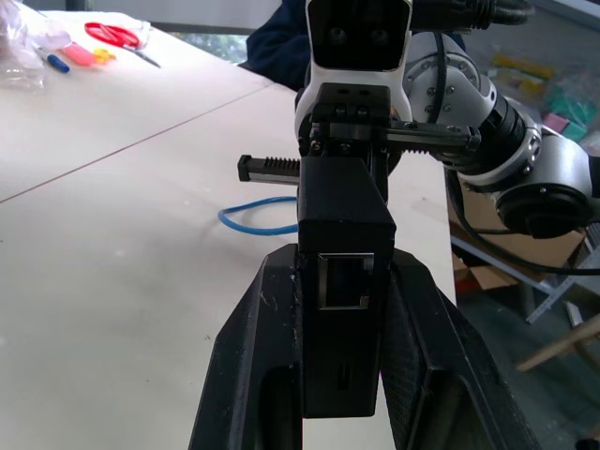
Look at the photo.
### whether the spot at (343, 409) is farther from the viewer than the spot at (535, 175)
No

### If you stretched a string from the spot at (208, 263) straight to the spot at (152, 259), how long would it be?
About 1.7 in

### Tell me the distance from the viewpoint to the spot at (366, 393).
About 3.5 in

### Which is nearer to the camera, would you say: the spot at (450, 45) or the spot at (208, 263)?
The spot at (450, 45)

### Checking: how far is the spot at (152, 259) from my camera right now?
About 11.2 in

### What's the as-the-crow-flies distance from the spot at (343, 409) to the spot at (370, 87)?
About 5.1 in

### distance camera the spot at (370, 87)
About 6.3 in

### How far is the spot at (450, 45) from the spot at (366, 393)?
About 8.9 in

